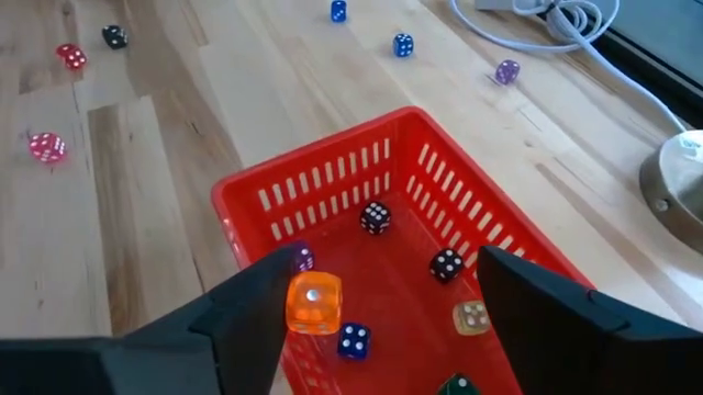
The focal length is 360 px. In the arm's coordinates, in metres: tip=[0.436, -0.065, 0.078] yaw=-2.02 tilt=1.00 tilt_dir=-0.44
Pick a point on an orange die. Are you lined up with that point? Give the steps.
Orange die: pixel (313, 304)
Spot straight below the gripper: (383, 334)
Error right in the picture ~ -0.022 m
Error up in the picture ~ -0.017 m, ignoring height (the point only appears above the landing spot because of the viewpoint)
Picture right, in the arm's axes = (cos(yaw), sin(yaw)) = (cos(-2.02), sin(-2.02)) = (-0.434, -0.901)
Picture up, in the arm's axes = (-sin(yaw), cos(yaw)) = (0.901, -0.434)
Move = error right * picture right + error up * picture up = -0.022 * (-0.434, -0.901) + (-0.017) * (0.901, -0.434) = (-0.006, 0.027) m
Target = tip + move = (0.436, -0.065) + (-0.006, 0.027) = (0.430, -0.038) m
Length of the move = sqrt((-0.006)**2 + 0.027**2) = 0.028 m
Lined up (within 0.02 m)? 0.028 >= 0.02, so no
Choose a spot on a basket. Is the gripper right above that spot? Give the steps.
Basket: pixel (354, 272)
Spot straight below the gripper: (383, 334)
Error right in the picture ~ -0.014 m
Error up in the picture ~ 0.032 m
Picture right, in the arm's axes = (cos(yaw), sin(yaw)) = (cos(-2.02), sin(-2.02)) = (-0.434, -0.901)
Picture up, in the arm's axes = (-sin(yaw), cos(yaw)) = (0.901, -0.434)
Move = error right * picture right + error up * picture up = -0.014 * (-0.434, -0.901) + 0.032 * (0.901, -0.434) = (0.035, -0.001) m
Target = tip + move = (0.436, -0.065) + (0.035, -0.001) = (0.471, -0.066) m
Length of the move = sqrt(0.035**2 + (-0.001)**2) = 0.035 m
Lined up (within 0.02 m)? 0.035 >= 0.02, so no
